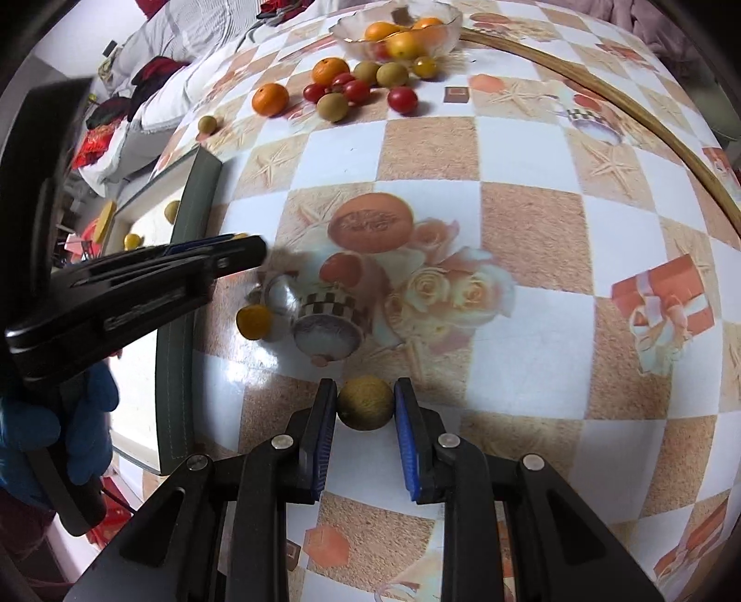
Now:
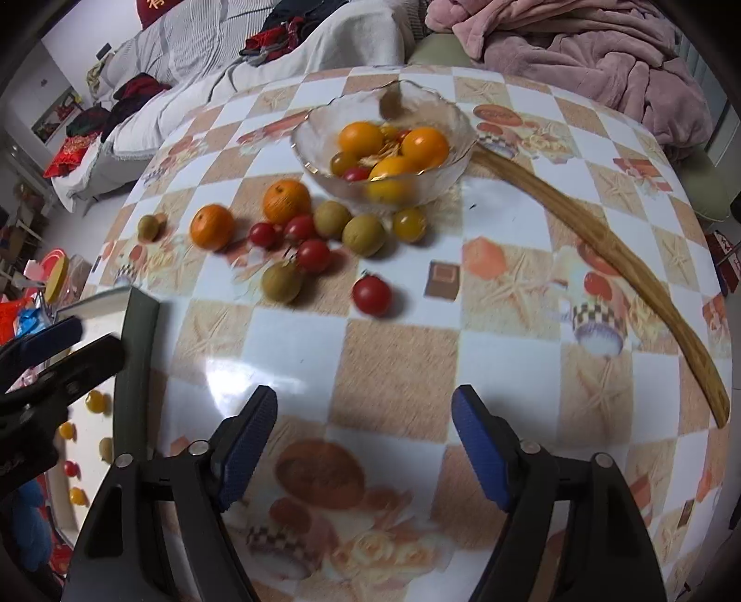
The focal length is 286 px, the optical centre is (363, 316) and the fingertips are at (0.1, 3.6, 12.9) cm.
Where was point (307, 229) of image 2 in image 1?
[349, 78]
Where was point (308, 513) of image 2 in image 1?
[359, 261]
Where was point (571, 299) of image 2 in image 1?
[563, 105]
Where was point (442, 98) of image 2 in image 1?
[438, 2]
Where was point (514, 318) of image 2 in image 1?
[517, 110]
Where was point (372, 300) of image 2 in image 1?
[403, 100]
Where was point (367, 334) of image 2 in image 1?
[402, 125]
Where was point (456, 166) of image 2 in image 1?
[449, 28]
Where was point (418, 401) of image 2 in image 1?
[450, 155]
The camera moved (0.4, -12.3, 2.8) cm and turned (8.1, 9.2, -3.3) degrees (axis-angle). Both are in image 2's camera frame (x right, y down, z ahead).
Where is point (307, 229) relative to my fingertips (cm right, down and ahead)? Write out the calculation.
Same point in image 1: (349, 78)
Lens distortion: too large to triangulate
Depth: about 17.9 cm
Right of the camera: about -3.7 cm
Down from the camera: about -5.7 cm
Offset = (right, down, depth) - fingertips = (-3.7, -5.7, 17.9) - (0.1, 3.6, 12.9) = (-3.8, -9.3, 5.0) cm
Between the fingers? no
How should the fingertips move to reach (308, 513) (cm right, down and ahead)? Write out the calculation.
Same point in image 1: (359, 261)
Lens distortion: too large to triangulate
Depth: about 13.4 cm
Right of the camera: about -3.2 cm
Down from the camera: about 11.4 cm
Offset = (right, down, depth) - fingertips = (-3.2, 11.4, 13.4) - (0.1, 3.6, 12.9) = (-3.3, 7.8, 0.5) cm
Between the fingers? no
